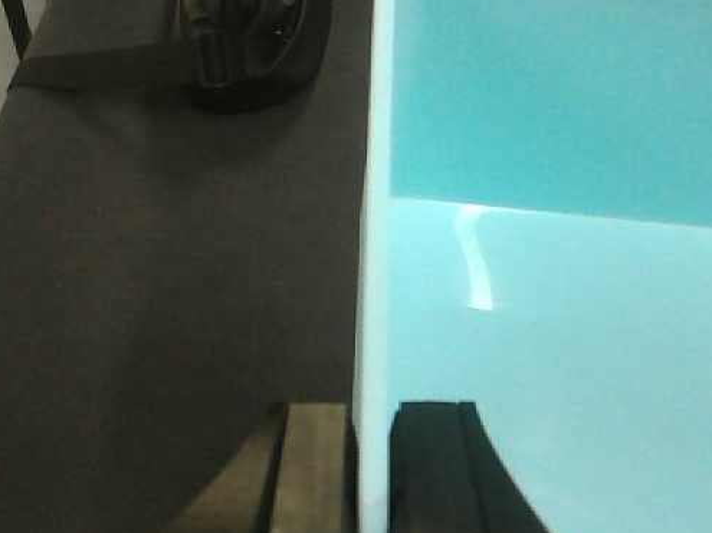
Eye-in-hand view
Query: Quick one: depth of the pale cyan blue bin at pixel (x=606, y=292), in millimeters?
Result: approx. 234 mm
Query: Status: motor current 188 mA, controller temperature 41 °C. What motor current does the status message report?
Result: The reported motor current is 188 mA.
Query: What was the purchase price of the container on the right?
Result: The photo cannot show its price.
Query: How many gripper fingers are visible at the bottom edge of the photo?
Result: Two gripper fingers are visible at the bottom edge.
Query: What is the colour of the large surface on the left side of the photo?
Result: The large surface on the left is dark brownish-grey.
Query: Camera-to-point at (x=584, y=198) range, in millimeters?
Result: approx. 238 mm
Query: Under 400 mm from the camera, the point at (x=620, y=509)? Answer yes or no.
Result: yes
